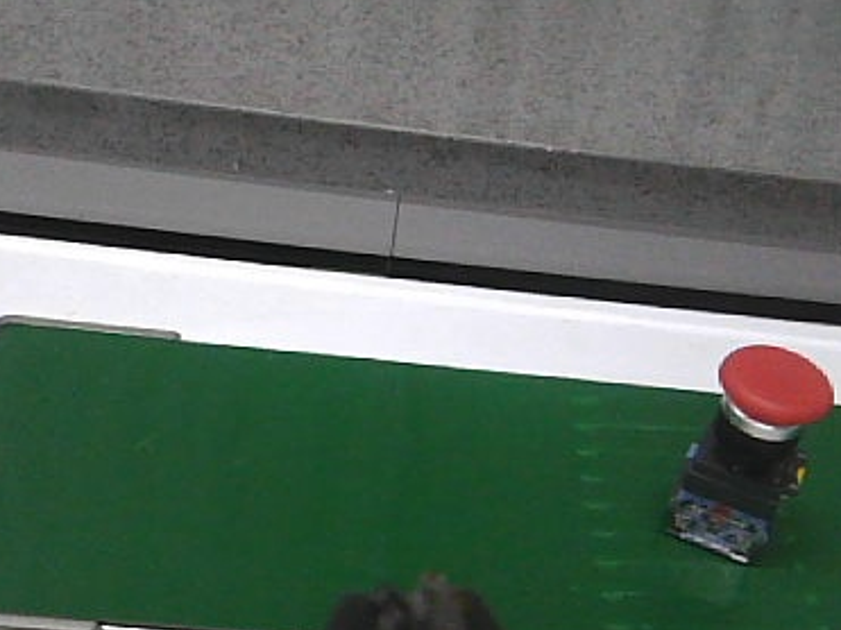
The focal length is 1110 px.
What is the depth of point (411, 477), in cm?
42.8
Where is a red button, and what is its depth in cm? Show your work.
Pixel: (774, 386)
Endpoints: (721, 385), (830, 385)
Size in the image = 830 - 721 = 109 px
True size ≈ 3.8 cm
Distance from the camera = focal length · true size / size in the image = 1110 · 3.8 / 109 = 38.7 cm
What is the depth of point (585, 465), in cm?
44.3
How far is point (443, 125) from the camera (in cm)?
58.6
